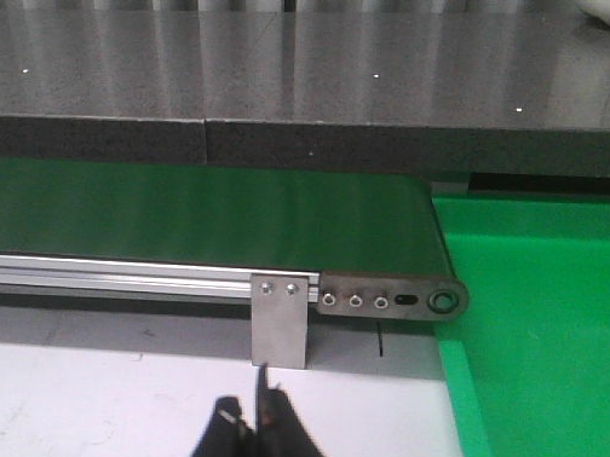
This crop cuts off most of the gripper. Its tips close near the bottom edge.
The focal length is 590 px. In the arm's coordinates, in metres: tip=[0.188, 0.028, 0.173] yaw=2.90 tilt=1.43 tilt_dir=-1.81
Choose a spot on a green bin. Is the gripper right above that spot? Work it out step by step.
Green bin: at (536, 364)
Going straight down, the gripper lands: below the image
Error right in the image ≈ 0.172 m
Error up in the image ≈ 0.216 m
Image right, in the arm's axes = (cos(yaw), sin(yaw)) = (cos(2.90), sin(2.90)) = (-0.971, 0.239)
Image up, in the arm's axes = (-sin(yaw), cos(yaw)) = (-0.239, -0.971)
Move = error right * image right + error up * image up = 0.172 * (-0.971, 0.239) + 0.216 * (-0.239, -0.971) = (-0.219, -0.169) m
New position = tip + move = (0.188, 0.028) + (-0.219, -0.169) = (-0.031, -0.141) m
Distance to move = sqrt((-0.219)^2 + (-0.169)^2) = 0.277 m
Lined up (within 0.02 m)? 0.277 >= 0.02, so no
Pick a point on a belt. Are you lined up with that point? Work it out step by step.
Belt: at (162, 212)
Going straight down, the gripper lands: below the image
Error right in the image ≈ -0.061 m
Error up in the image ≈ 0.286 m
Image right, in the arm's axes = (cos(yaw), sin(yaw)) = (cos(2.90), sin(2.90)) = (-0.971, 0.239)
Image up, in the arm's axes = (-sin(yaw), cos(yaw)) = (-0.239, -0.971)
Move = error right * image right + error up * image up = -0.061 * (-0.971, 0.239) + 0.286 * (-0.239, -0.971) = (-0.009, -0.292) m
New position = tip + move = (0.188, 0.028) + (-0.009, -0.292) = (0.179, -0.264) m
Distance to move = sqrt((-0.009)^2 + (-0.292)^2) = 0.292 m
Lined up (within 0.02 m)? 0.292 >= 0.02, so no
